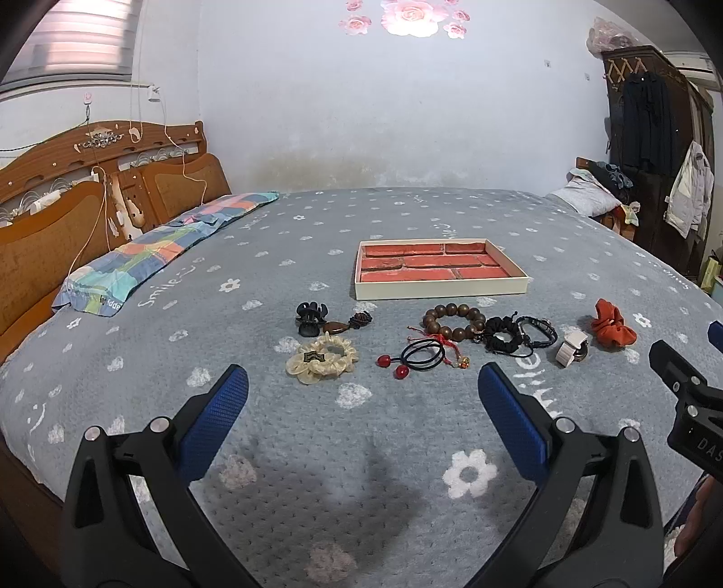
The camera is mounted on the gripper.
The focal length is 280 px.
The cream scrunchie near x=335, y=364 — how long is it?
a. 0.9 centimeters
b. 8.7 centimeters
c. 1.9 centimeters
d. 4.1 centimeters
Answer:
b
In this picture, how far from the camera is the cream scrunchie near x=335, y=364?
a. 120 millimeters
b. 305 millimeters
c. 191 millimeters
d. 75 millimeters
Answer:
b
